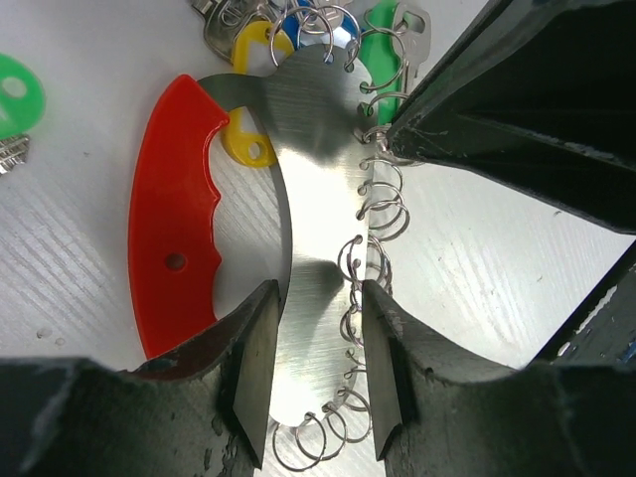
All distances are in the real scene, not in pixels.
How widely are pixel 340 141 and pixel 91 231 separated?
0.090 meters

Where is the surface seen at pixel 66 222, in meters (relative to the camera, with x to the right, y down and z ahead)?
(-0.078, -0.005, 0.116)

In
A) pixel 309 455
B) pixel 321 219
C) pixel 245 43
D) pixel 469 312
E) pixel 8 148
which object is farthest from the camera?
pixel 469 312

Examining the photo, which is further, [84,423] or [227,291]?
[227,291]

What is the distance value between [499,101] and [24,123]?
126mm

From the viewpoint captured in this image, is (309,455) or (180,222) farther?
(309,455)

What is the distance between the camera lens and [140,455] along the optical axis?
43 mm

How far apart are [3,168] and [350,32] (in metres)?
0.120

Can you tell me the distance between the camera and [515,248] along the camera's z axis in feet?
0.690

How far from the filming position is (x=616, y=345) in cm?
27.5

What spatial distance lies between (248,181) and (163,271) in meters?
0.042

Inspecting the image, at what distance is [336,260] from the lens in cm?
15.7

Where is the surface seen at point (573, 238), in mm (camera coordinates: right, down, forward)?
(151, 0, 233)

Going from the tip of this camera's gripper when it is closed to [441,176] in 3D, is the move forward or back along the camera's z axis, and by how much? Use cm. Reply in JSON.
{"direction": "forward", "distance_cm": 2.9}

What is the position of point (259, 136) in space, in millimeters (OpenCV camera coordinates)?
(-22, -35, 135)

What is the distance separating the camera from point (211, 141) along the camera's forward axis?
13.0 cm

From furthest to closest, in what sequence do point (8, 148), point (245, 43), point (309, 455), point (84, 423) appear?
point (309, 455)
point (245, 43)
point (8, 148)
point (84, 423)

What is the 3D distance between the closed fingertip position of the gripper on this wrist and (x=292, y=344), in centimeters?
2.7

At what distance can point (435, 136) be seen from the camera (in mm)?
116

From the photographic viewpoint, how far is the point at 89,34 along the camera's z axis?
11.1cm

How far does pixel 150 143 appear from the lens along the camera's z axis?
0.391ft

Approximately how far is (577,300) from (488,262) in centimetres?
9.4

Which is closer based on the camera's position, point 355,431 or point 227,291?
point 227,291

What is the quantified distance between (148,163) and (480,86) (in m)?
0.097

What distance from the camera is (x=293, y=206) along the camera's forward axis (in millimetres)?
145

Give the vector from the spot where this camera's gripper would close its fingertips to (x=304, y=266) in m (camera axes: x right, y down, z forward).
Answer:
(-0.005, -0.008, 0.003)

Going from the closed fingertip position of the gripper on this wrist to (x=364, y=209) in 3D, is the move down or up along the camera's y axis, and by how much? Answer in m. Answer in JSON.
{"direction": "up", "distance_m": 0.031}
